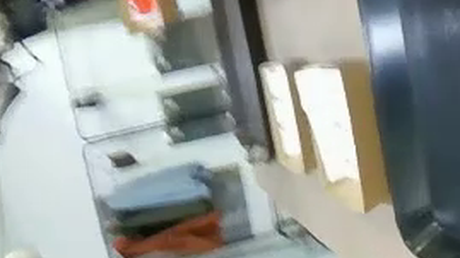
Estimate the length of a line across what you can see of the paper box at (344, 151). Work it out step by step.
True size ~ 14.9 cm
Edge pixels: (329, 66), (355, 209)
Size in pixels = sqrt((355 - 329)**2 + (209 - 66)**2) = 145 px
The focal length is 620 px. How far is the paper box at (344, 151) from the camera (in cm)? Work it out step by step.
Distance = focal length * true size / size in pixels = 620 * 14.9 / 145 = 63.7 cm
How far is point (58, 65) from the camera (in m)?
4.156
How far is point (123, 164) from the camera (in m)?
4.441
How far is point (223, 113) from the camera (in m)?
4.640
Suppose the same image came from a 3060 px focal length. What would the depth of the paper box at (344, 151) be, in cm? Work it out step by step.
Distance = focal length * true size / size in pixels = 3060 * 14.9 / 145 = 314.4 cm
